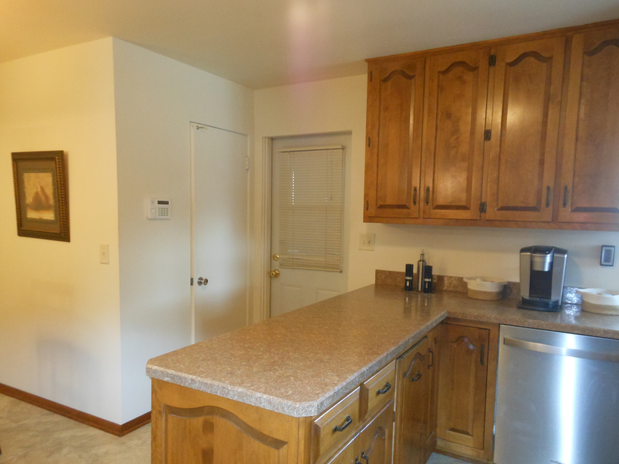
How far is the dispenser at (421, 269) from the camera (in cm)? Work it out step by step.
Endpoints: (423, 251), (417, 291)
Physical span ≈ 26.4 cm
Span in the image = √((423 − 417)² + (291 − 251)²) = 40 px
Focal length ≈ 450 px
Depth = focal length × physical span / span in the image = 450 × 26.4 / 40 = 297.0 cm
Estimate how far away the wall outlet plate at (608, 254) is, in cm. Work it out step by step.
Endpoints: (608, 245), (606, 265)
Physical span ≈ 12.0 cm
Span in the image = √((608 − 606)² + (265 − 245)²) = 20 px
Depth = focal length × physical span / span in the image = 450 × 12.0 / 20 = 270.0 cm
